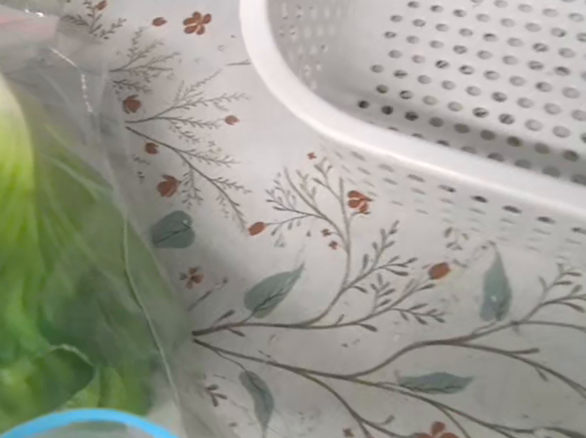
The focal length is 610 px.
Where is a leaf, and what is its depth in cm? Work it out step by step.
Location: (266, 295)
Edges: (247, 308), (303, 268)
Apparent span = sqrt((303 - 247)^2 + (308 - 268)^2) = 69 px
True span: about 3.1 cm
Distance from the camera = focal length * true span / apparent span = 610 * 3.1 / 69 = 27.4 cm
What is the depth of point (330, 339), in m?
0.262
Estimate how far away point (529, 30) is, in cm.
30.0
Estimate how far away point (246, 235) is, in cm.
29.0
